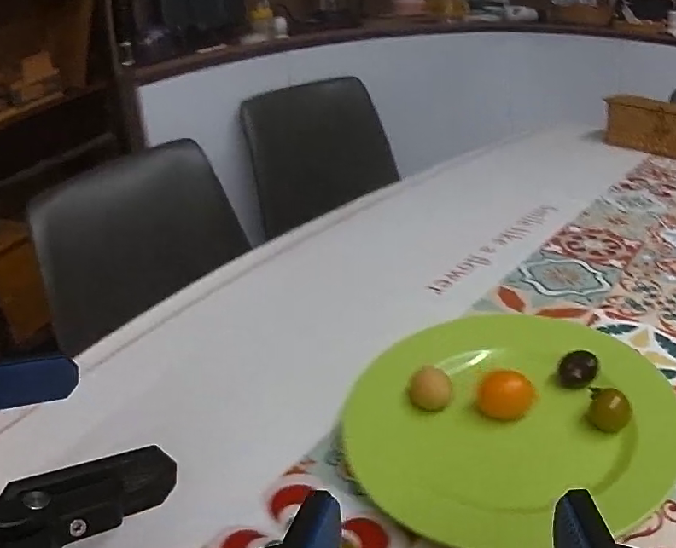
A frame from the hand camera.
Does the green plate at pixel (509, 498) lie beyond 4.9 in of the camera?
Yes
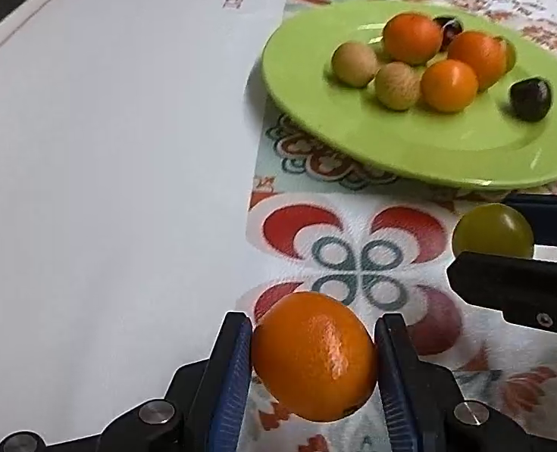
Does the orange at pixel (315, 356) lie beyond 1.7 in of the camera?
Yes
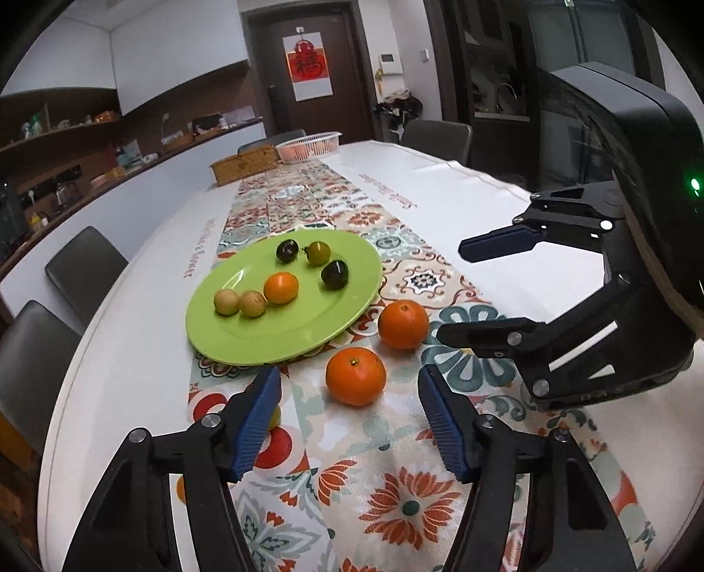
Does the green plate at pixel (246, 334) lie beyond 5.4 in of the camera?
Yes
